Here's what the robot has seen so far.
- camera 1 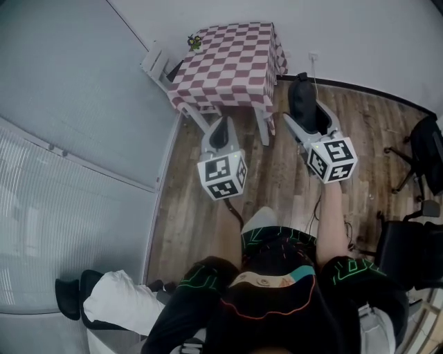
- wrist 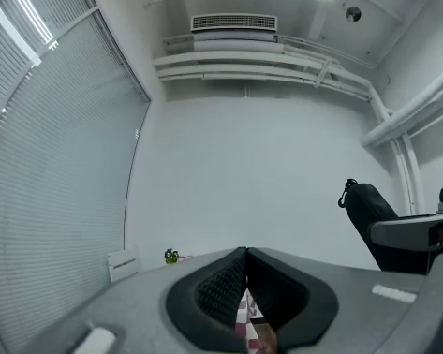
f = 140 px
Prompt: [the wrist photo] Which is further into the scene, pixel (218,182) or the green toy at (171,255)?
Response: pixel (218,182)

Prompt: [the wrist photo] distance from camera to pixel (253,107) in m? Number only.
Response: 1.6

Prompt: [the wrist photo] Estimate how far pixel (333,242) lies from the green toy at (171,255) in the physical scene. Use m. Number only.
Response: 1.5

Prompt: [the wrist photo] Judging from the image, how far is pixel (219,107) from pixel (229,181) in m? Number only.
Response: 1.0

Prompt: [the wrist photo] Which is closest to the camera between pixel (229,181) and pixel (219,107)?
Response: pixel (229,181)

